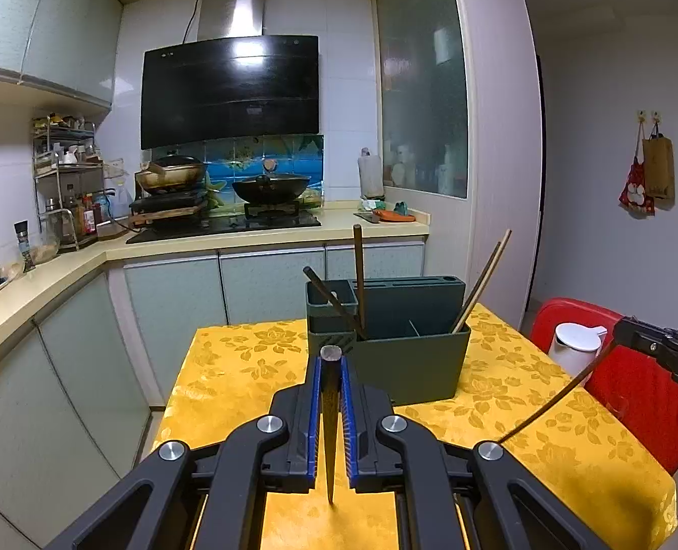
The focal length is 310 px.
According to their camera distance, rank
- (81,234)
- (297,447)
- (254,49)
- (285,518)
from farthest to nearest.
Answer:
1. (254,49)
2. (81,234)
3. (285,518)
4. (297,447)

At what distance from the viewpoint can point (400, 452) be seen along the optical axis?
68 mm

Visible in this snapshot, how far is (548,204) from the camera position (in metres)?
1.894

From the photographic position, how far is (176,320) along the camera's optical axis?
3.323 ft

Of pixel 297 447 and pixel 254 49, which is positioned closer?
pixel 297 447

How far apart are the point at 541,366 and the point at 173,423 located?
1.977ft

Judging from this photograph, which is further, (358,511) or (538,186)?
(538,186)

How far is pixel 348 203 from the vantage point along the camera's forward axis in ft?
5.174

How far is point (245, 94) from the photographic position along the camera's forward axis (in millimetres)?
1192

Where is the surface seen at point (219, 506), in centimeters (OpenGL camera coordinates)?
(-2.3, -4.4, -4.4)

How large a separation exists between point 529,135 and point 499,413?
886mm

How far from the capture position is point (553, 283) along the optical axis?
6.343ft

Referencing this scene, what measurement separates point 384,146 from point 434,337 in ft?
4.479

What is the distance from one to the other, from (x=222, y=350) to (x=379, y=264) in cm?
72.2

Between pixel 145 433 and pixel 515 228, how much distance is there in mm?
1620

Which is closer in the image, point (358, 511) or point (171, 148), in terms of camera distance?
point (358, 511)

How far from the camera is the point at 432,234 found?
1.099m

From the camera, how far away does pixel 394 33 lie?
114.3 centimetres

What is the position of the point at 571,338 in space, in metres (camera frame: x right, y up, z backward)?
(0.551, -0.141, -0.575)

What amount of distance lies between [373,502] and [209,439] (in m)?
0.214

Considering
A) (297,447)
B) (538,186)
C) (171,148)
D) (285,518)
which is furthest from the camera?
(171,148)

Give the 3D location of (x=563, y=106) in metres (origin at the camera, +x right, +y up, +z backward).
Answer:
(1.612, 1.225, -1.550)

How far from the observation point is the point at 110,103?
3.569 feet
